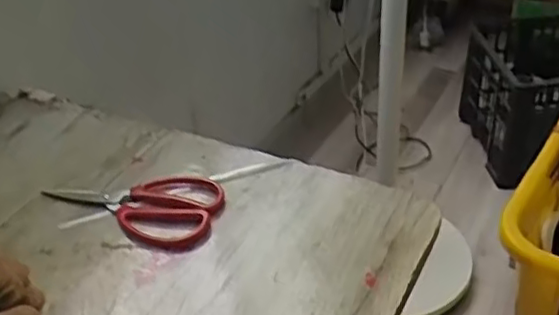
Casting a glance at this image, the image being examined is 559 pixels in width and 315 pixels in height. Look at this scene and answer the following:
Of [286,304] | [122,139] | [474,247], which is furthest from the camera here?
[474,247]

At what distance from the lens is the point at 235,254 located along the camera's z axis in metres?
0.61

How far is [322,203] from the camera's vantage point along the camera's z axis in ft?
2.20

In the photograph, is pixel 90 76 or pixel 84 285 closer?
pixel 84 285

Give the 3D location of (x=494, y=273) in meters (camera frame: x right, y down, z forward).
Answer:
(0.440, 0.238, 1.348)

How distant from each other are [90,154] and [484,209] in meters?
0.99

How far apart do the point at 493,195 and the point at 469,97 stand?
0.34 m

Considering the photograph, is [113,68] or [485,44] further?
[113,68]

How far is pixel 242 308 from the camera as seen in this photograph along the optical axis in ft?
1.82

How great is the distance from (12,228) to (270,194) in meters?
0.26

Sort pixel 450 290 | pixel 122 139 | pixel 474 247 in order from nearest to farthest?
pixel 122 139
pixel 450 290
pixel 474 247

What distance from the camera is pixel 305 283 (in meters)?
0.58

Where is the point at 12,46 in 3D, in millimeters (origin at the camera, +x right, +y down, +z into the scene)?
(-825, -343, 2057)

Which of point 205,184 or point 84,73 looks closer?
point 205,184

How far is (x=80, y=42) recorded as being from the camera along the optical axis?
77.50 inches

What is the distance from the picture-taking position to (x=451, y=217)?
4.919 feet

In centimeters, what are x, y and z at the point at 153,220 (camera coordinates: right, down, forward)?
(-12.6, 6.3, 66.3)

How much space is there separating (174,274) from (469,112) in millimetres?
1342

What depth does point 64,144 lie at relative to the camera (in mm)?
809

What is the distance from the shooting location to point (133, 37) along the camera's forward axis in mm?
1881

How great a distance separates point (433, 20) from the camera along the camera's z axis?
7.837ft

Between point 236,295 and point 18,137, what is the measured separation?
1.353 ft

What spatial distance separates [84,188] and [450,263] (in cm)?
85.0
